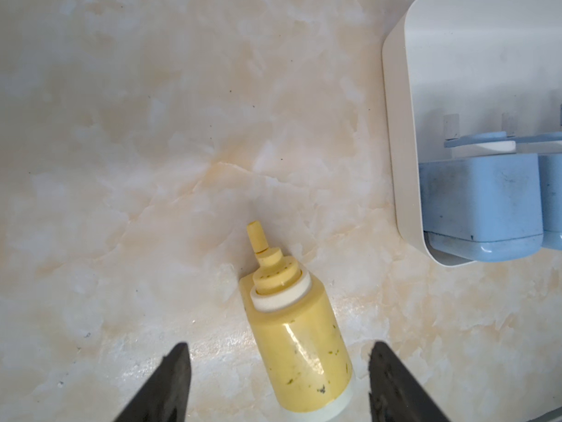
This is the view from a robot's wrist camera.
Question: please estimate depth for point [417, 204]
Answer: Roughly 22.0 cm.

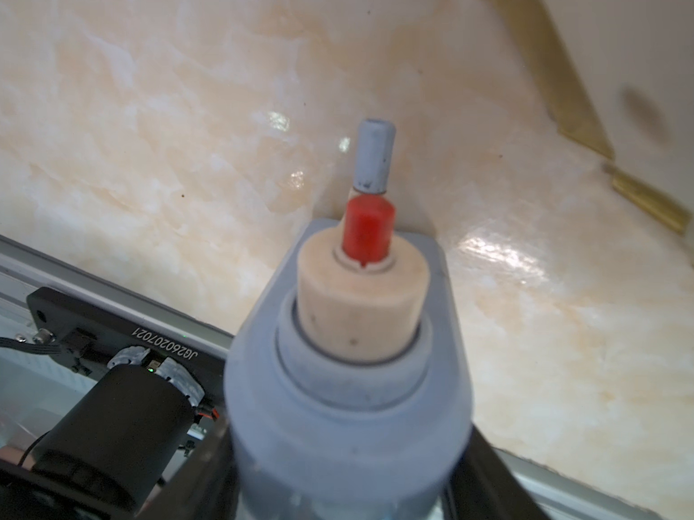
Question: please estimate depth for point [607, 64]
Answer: Roughly 8.5 cm.

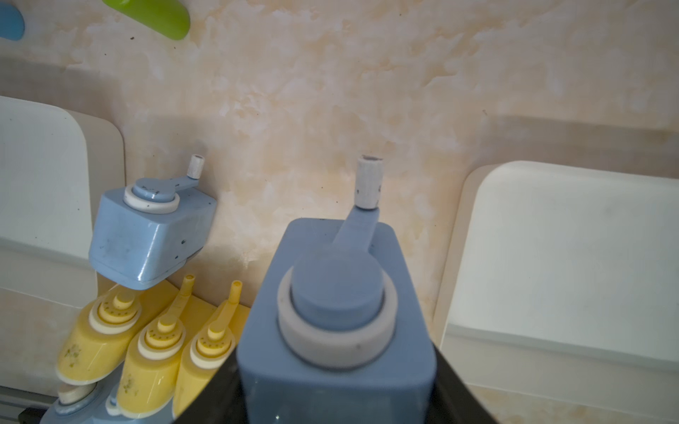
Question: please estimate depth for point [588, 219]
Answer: Roughly 20.6 cm.

